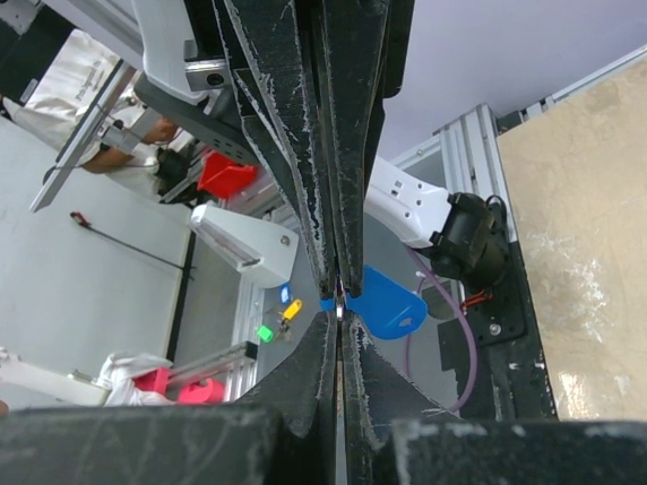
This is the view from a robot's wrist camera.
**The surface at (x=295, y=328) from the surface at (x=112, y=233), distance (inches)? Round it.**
roughly 90 inches

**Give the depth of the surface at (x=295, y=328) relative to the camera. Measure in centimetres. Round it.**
roughly 86 centimetres

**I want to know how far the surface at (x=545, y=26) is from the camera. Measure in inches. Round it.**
roughly 26 inches

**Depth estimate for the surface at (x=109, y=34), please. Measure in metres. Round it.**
roughly 0.69 metres

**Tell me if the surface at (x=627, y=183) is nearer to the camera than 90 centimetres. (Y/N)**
Y

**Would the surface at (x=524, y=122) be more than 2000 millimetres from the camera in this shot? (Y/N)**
N

